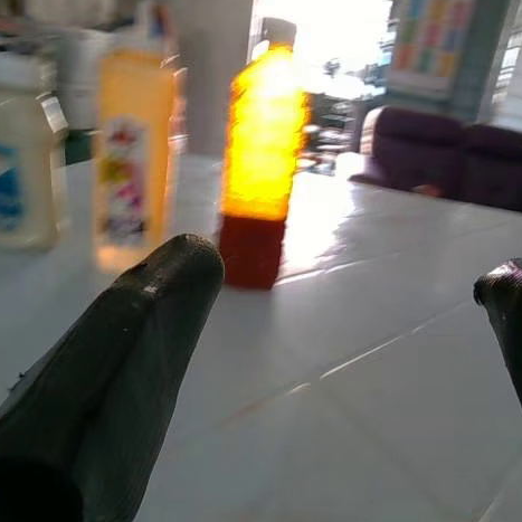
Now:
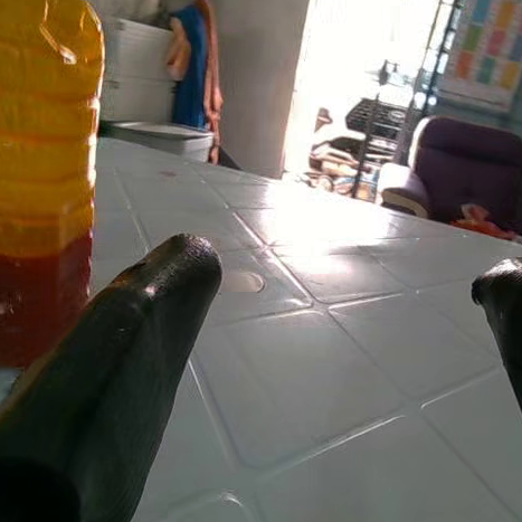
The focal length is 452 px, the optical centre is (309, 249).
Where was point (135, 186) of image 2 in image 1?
[205, 184]
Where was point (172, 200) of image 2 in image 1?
hidden
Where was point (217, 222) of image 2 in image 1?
hidden
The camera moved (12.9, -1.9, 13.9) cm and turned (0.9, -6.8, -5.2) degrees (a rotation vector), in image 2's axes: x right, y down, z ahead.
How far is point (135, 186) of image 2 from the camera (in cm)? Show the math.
Same point in image 1: (205, 184)
Lens distortion: small
With the camera's turn undone = (205, 184) rotated by (-0.9, 6.8, 5.2) degrees = (266, 186)
Parallax in x = 266 - 135 = 131 px
Pixels from centre = 266 - 309 = -43 px
Depth = (focal length × move right - pixels from centre × move ahead) / parallax = (452 × 12.9 - (-43) × 13.9) / 131 = (5830.8 - (-597.7)) / 131 = 6428.5 / 131 = 49.1 cm
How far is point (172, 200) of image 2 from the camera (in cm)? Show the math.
Same point in image 1: hidden, so can't triangulate
Depth by eye ≈ 48.0 cm
